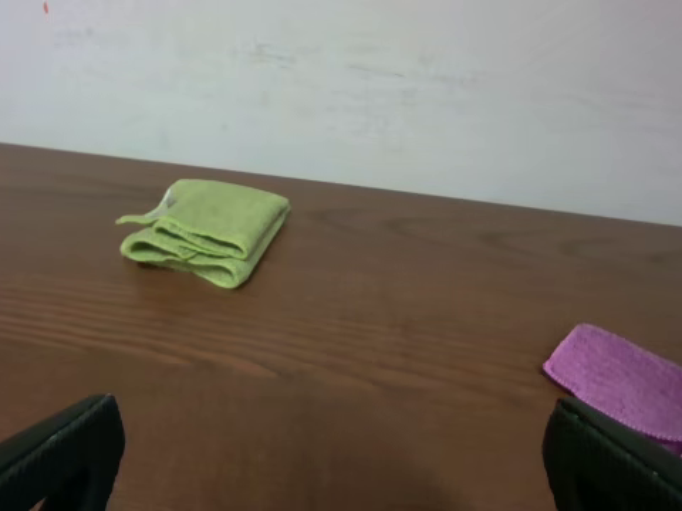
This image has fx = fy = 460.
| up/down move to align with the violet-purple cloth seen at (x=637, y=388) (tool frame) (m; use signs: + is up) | -0.171 |
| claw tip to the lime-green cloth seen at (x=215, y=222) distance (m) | 0.350 |
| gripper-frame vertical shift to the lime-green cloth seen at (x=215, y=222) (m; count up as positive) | -0.085 |
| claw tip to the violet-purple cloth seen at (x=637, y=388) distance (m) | 0.351 |
